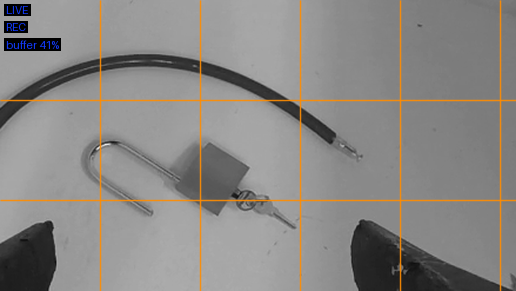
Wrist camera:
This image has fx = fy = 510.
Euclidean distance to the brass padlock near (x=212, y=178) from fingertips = 30 cm
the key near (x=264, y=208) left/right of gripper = right
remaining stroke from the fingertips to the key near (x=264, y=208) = 19 cm
